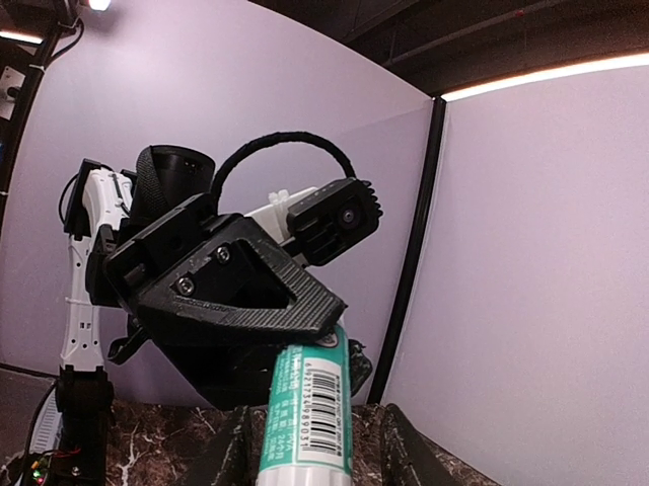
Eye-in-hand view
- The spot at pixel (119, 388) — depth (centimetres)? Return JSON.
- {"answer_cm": 60.0}
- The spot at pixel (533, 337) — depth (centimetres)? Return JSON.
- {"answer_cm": 61.2}
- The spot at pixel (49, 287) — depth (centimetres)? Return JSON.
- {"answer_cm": 55.4}
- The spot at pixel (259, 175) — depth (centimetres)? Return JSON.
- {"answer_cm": 73.9}
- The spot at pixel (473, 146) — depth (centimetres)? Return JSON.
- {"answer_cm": 86.2}
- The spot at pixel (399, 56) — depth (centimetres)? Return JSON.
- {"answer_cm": 301.1}
